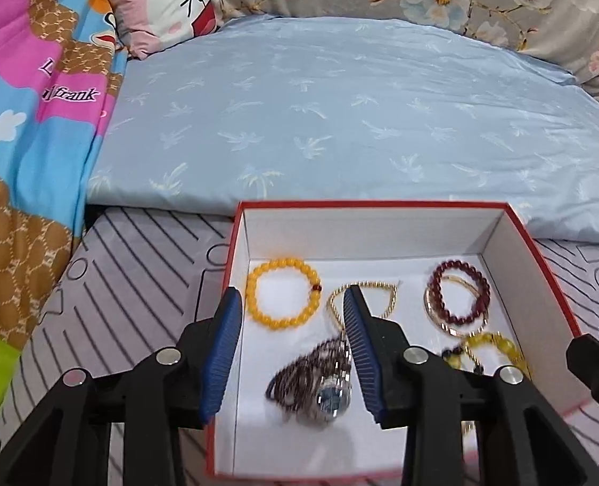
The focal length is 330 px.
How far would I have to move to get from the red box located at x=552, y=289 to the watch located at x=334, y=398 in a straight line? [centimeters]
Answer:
17.3 centimeters
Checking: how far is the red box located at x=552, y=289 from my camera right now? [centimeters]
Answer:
18.7 centimeters
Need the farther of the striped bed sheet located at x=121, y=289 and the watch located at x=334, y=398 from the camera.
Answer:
the striped bed sheet
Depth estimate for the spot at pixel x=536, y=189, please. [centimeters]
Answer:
30.9 centimeters
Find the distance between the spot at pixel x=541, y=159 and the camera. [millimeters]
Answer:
366 millimeters
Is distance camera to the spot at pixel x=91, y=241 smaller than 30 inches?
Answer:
yes
